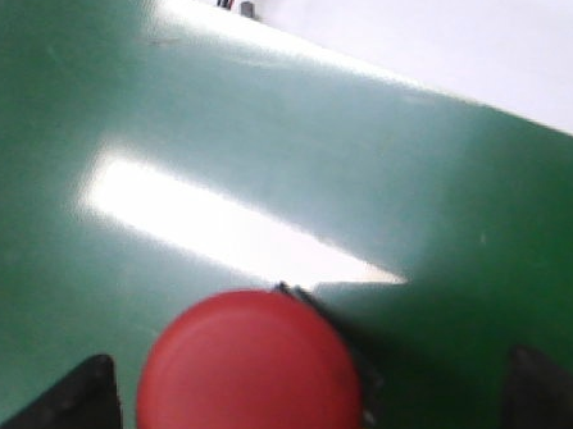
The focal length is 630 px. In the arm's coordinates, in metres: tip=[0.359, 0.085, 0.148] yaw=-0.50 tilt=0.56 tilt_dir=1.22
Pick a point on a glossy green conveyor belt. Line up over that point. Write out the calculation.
Glossy green conveyor belt: pixel (50, 65)
Spot straight below the gripper: (323, 400)
Offset right in the image ≈ -0.087 m
Offset up in the image ≈ 0.097 m
Image right, in the arm's axes = (cos(yaw), sin(yaw)) = (cos(-0.50), sin(-0.50)) = (0.878, -0.479)
Image up, in the arm's axes = (-sin(yaw), cos(yaw)) = (0.479, 0.878)
Move = offset right × image right + offset up × image up = -0.087 × (0.878, -0.479) + 0.097 × (0.479, 0.878) = (-0.030, 0.127) m
Goal = tip + move = (0.359, 0.085) + (-0.030, 0.127) = (0.329, 0.212) m
Distance to move = √((-0.030)² + 0.127²) = 0.130 m
Lined up to begin with (within 0.02 m)? 0.130 ≥ 0.02, so no
